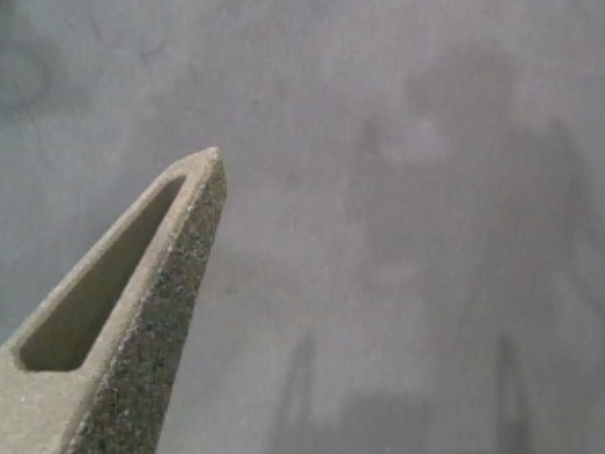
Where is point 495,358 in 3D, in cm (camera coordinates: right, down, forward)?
(9.9, 6.8, 33.2)

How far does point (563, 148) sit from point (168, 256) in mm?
300

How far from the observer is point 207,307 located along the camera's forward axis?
352 mm

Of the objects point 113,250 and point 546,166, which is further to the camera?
point 546,166

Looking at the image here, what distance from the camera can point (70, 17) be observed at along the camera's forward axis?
394 mm

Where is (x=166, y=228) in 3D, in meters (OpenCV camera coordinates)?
(-0.020, 0.000, 0.107)

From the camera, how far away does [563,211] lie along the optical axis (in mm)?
343

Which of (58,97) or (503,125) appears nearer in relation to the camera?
(503,125)

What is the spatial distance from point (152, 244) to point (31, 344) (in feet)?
0.075

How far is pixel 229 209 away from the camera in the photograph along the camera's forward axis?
36.1 cm

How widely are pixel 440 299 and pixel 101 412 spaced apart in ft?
0.909

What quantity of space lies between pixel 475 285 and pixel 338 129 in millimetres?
112

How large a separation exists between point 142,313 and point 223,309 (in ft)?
0.855

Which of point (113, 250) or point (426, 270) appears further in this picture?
point (426, 270)

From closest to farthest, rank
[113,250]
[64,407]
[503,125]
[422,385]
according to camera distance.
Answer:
[64,407]
[113,250]
[422,385]
[503,125]

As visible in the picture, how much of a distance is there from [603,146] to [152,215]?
1.008 ft

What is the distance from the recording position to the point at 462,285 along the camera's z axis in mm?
341

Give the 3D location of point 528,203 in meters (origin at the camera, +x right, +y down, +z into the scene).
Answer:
(0.122, -0.013, 0.346)

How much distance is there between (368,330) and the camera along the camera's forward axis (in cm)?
34.2

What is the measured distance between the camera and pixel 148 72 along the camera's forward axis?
1.254ft

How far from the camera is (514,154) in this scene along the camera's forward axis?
352mm

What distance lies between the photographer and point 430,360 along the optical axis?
1.101 feet

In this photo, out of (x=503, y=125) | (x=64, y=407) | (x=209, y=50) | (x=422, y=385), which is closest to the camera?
(x=64, y=407)
